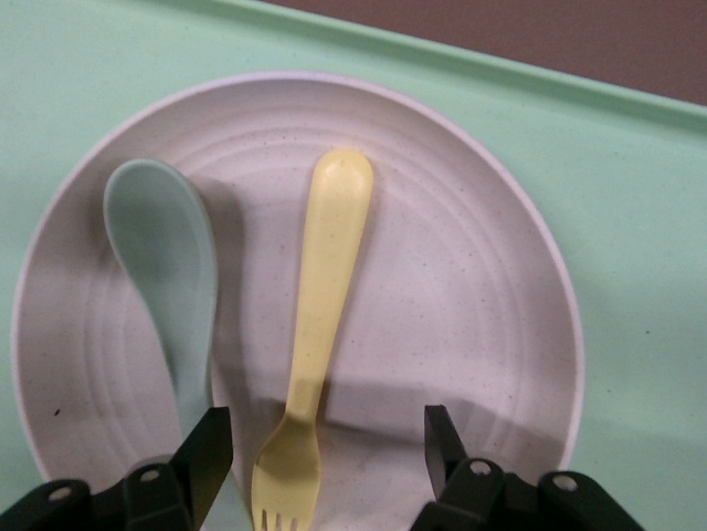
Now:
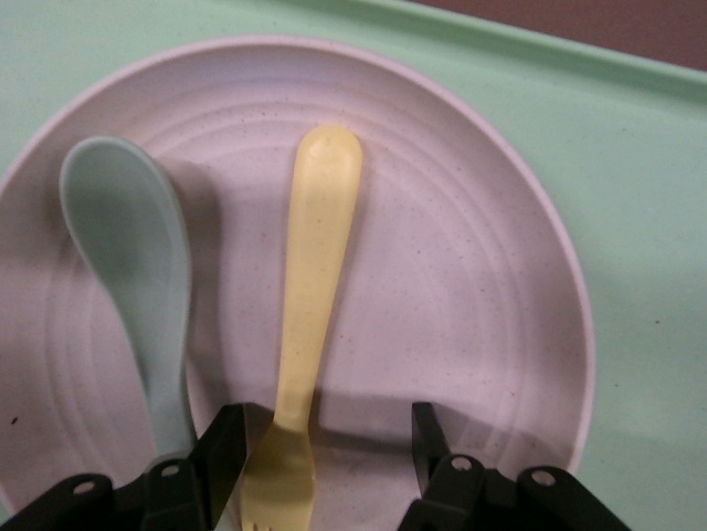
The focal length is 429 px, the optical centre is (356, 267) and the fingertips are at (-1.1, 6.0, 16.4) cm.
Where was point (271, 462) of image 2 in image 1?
[279, 456]
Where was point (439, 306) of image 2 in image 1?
[442, 315]
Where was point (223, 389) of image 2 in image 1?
[243, 389]
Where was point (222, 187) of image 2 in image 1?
[246, 203]
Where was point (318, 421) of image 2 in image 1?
[326, 416]
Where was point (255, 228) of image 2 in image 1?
[275, 241]
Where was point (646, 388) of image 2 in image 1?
[637, 394]
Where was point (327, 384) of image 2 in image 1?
[335, 383]
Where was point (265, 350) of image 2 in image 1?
[282, 352]
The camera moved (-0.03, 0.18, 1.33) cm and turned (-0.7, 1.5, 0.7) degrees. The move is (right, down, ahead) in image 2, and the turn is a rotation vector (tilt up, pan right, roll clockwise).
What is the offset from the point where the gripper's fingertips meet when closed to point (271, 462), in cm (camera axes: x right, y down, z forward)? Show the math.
In image 1: (279, 456)
Lens distortion: small, but there's too little parallax to triangulate reliably
Depth by eye ≈ 14.4 cm
Right of the camera = (x - centre x) * depth / focal length = (271 - 356) * 14.4 / 429 = -2.9 cm
Down from the camera = (y - centre y) * depth / focal length = (462 - 267) * 14.4 / 429 = 6.5 cm
From the fingertips = (right, down, depth) - fingertips = (-2.9, 6.5, 14.4) - (-1.1, 6.0, 16.4) = (-1.8, 0.5, -2.0) cm
Is that point where the fingertips would close? yes
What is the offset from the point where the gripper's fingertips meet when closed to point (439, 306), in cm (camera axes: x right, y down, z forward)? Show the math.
In image 1: (442, 315)
Lens distortion: small
Without the rotation = (442, 315) rotated by (0.7, -1.5, -0.7) degrees = (431, 308)
Shift in x = 431 - 439 = -8 px, too small to triangulate
Depth by eye ≈ 14.4 cm
Right of the camera = (x - centre x) * depth / focal length = (439 - 356) * 14.4 / 429 = 2.8 cm
Down from the camera = (y - centre y) * depth / focal length = (306 - 267) * 14.4 / 429 = 1.3 cm
From the fingertips = (right, down, depth) - fingertips = (2.8, 1.3, 14.4) - (-1.1, 6.0, 16.4) = (3.9, -4.7, -2.0) cm
Is that point where the fingertips would close? no
